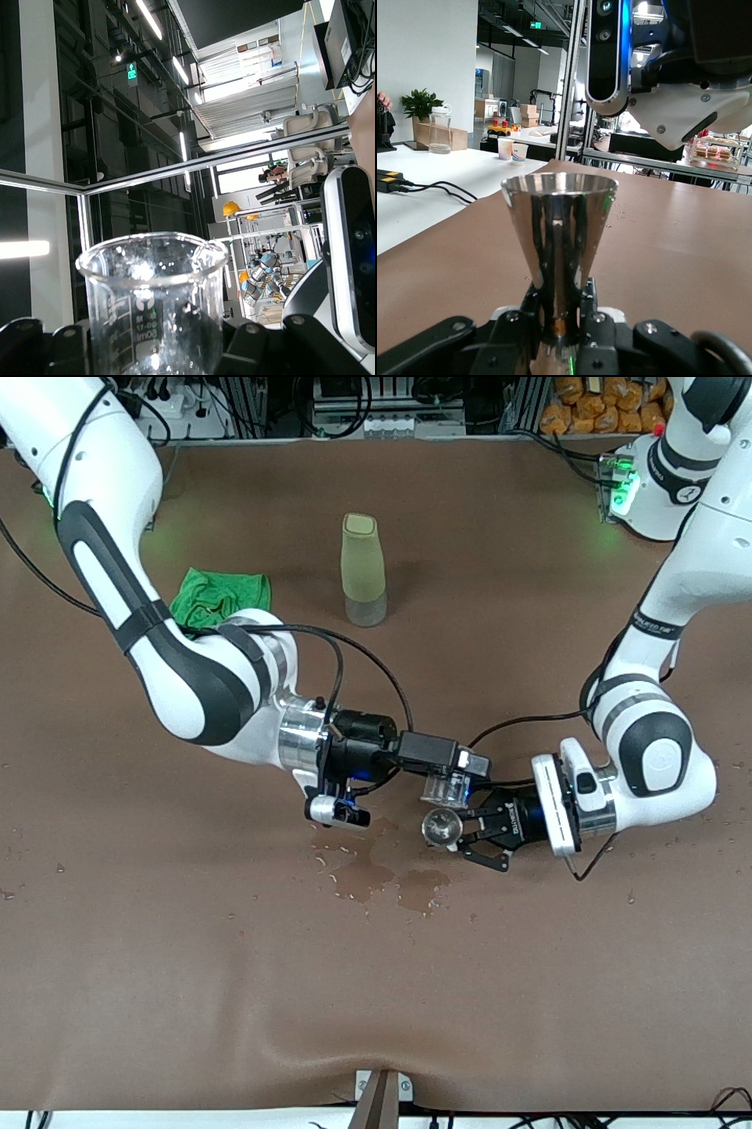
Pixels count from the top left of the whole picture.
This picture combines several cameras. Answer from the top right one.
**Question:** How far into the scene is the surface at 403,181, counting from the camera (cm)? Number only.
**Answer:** 84.8

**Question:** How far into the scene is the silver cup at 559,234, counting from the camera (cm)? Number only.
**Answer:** 11.0

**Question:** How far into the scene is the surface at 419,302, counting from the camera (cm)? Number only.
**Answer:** 40.1

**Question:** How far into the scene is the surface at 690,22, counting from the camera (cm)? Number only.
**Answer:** 13.8

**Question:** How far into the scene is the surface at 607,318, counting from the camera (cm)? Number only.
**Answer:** 11.8

